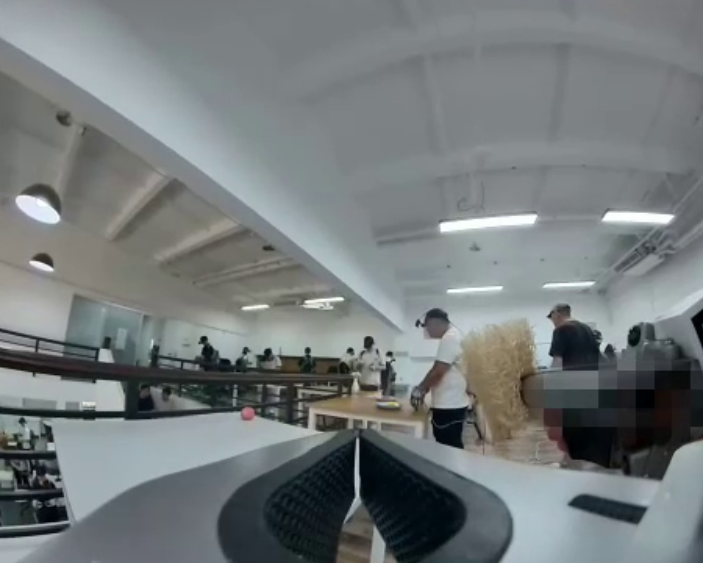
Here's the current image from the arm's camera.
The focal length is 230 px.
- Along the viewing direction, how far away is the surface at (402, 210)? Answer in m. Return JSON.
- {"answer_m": 3.86}
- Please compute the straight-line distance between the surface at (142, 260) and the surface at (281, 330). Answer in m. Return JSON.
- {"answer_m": 4.27}
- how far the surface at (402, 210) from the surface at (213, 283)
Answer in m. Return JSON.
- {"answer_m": 5.57}
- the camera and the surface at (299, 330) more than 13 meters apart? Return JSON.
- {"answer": false}
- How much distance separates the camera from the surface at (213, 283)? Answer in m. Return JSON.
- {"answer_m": 6.35}
